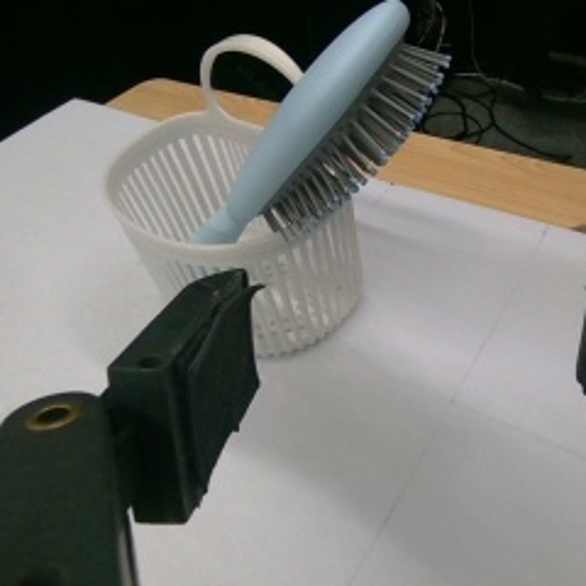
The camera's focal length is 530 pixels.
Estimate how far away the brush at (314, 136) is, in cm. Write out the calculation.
True size ≈ 4.0 cm
Endpoints: (279, 107), (364, 177)
Size in the image = √((364 - 279)² + (177 - 107)²) = 110 px
Distance from the camera = focal length × true size / size in the image = 530 × 4.0 / 110 = 19.3 cm
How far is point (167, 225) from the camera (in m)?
0.324
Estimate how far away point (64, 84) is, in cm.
111.7
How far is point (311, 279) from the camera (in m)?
0.264
